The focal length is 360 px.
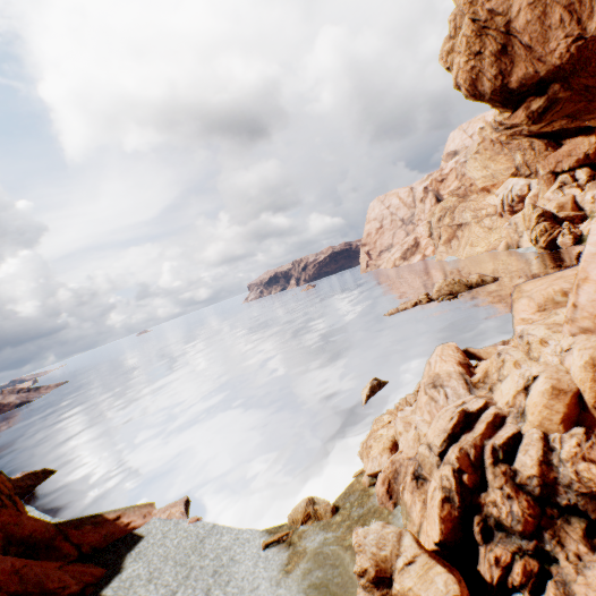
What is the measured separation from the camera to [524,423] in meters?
12.4

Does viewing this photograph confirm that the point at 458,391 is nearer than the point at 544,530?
No

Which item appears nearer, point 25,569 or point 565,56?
point 25,569

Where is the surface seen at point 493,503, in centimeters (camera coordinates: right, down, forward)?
(615, 645, 1150)

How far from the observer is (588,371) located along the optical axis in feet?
35.2

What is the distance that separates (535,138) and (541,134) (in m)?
1.16

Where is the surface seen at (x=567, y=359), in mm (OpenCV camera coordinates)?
(8886, 2027, 11928)

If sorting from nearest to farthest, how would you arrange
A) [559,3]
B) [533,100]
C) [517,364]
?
[517,364] → [559,3] → [533,100]

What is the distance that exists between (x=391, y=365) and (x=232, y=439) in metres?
16.1

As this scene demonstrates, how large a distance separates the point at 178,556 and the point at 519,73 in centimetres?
4576

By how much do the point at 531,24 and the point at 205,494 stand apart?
44973 millimetres

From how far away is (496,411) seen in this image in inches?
513

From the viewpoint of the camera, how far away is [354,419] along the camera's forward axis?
1065 inches

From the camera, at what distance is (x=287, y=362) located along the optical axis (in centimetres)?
5080

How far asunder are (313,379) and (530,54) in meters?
36.9

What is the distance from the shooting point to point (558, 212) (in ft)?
199

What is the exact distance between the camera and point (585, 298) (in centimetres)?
1113

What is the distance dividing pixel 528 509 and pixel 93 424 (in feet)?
199

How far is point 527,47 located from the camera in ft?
103

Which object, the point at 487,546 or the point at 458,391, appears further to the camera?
the point at 458,391

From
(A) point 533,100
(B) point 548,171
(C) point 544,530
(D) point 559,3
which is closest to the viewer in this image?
(C) point 544,530

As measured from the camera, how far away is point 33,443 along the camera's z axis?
5841 cm

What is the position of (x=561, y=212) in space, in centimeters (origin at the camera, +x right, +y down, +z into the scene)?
(4452, -1449, 6042)
